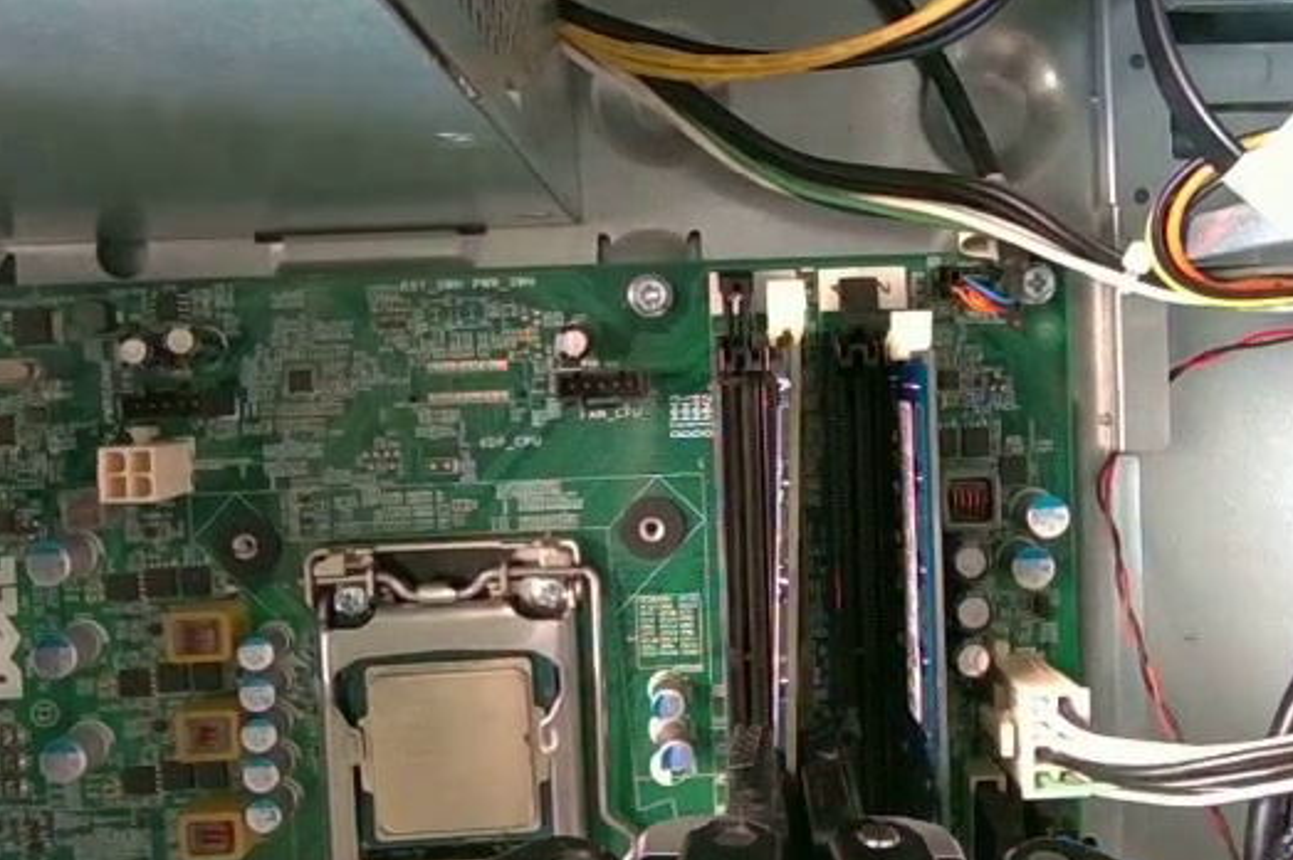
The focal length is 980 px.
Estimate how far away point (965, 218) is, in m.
0.18
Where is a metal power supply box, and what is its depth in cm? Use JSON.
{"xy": [213, 28], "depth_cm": 7.4}
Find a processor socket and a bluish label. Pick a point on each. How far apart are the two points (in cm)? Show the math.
Processor socket: at (446, 745), depth ≈ 17.8 cm
Bluish label: at (1047, 515), depth ≈ 17.9 cm
Difference across the image ≈ 11.8 cm
Depth difference = 17.9 − 17.8 = 0.1 cm
Straight-line distance = √(difference across the image² + depth difference²) = √(11.8² + 0.1²) = 11.8 cm
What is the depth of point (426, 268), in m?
0.18
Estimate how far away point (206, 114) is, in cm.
10.1
